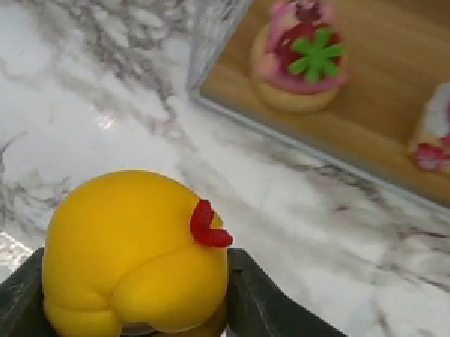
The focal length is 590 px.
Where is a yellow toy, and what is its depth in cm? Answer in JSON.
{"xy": [136, 250], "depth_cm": 10.7}
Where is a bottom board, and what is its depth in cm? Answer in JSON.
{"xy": [437, 9], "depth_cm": 36.9}
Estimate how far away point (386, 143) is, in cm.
32.8
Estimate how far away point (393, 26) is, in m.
0.362
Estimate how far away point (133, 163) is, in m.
0.336
